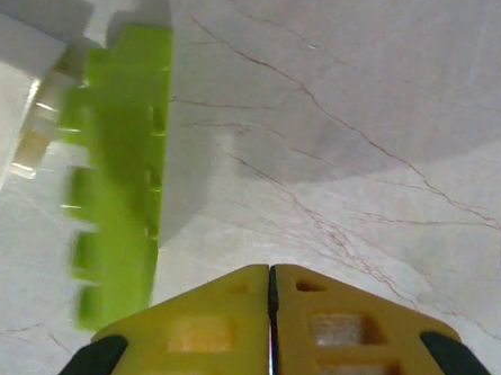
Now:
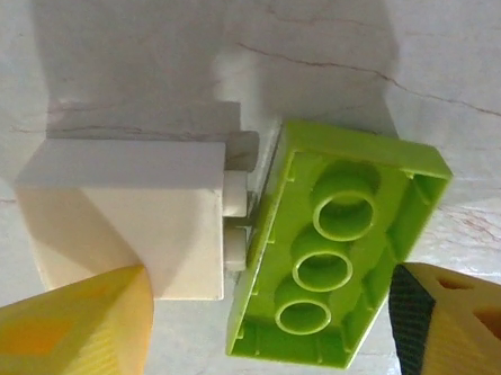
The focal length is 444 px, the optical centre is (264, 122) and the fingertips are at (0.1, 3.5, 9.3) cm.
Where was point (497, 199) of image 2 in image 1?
[359, 222]
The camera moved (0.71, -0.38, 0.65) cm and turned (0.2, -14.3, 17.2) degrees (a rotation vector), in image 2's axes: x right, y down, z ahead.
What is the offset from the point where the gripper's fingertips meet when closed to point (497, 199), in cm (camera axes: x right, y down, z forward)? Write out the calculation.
Same point in image 1: (359, 222)
Lens distortion: small
Without the rotation = (359, 222) rotated by (-0.2, 14.3, -17.2) degrees = (512, 180)
Parallax in y = 180 − 199 = -19 px
Pixels from centre = 180 − 122 = 58 px
Depth = (focal length × move down − pixels from centre × move ahead) ÷ parallax = (444 × (-0.38) − 58 × 0.65) ÷ (-19) = (-168.72 − 37.7) ÷ (-19) = -206.42 ÷ (-19) = 10.9 cm
Right of the camera = (x − centre x) × depth ÷ focal length = (497 − 264) × 10.9 ÷ 444 = 5.7 cm
Down from the camera = (y − centre y) × depth ÷ focal length = (199 − 122) × 10.9 ÷ 444 = 1.9 cm
From the fingertips = (right, down, depth) − fingertips = (5.7, 1.9, 10.9) − (0.1, 3.5, 9.3) = (5.6, -1.6, 1.6) cm
Would closing now pinch that exact spot? no
